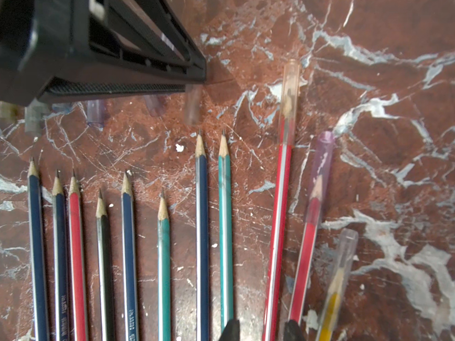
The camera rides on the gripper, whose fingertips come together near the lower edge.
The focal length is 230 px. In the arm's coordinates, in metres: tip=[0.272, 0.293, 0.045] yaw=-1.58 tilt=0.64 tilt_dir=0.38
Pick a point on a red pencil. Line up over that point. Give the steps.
Red pencil: pixel (79, 288)
Spot straight below the gripper: (278, 304)
Gap right in the image ≈ -0.138 m
Gap up in the image ≈ 0.000 m
Image right, in the arm's axes = (cos(yaw), sin(yaw)) = (cos(-1.58), sin(-1.58)) = (-0.009, -1.000)
Image up, in the arm's axes = (-sin(yaw), cos(yaw)) = (1.000, -0.009)
Move = gap right × image right + gap up × image up = -0.138 × (-0.009, -1.000) + 0.000 × (1.000, -0.009) = (0.001, 0.138) m
Target = tip + move = (0.272, 0.293) + (0.001, 0.138) = (0.273, 0.431) m
Distance to move = √(0.001² + 0.138²) = 0.138 m
Lined up before the move (within 0.02 m)? 0.138 ≥ 0.02, so no
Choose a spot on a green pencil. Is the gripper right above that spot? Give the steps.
Green pencil: pixel (223, 159)
Spot straight below the gripper: (278, 304)
Gap right in the image ≈ -0.034 m
Gap up in the image ≈ 0.078 m
Image right, in the arm's axes = (cos(yaw), sin(yaw)) = (cos(-1.58), sin(-1.58)) = (-0.009, -1.000)
Image up, in the arm's axes = (-sin(yaw), cos(yaw)) = (1.000, -0.009)
Move = gap right × image right + gap up × image up = -0.034 × (-0.009, -1.000) + 0.078 × (1.000, -0.009) = (0.078, 0.033) m
Target = tip + move = (0.272, 0.293) + (0.078, 0.033) = (0.350, 0.326) m
Distance to move = √(0.078² + 0.033²) = 0.085 m
Lined up (within 0.02 m)? 0.085 ≥ 0.02, so no
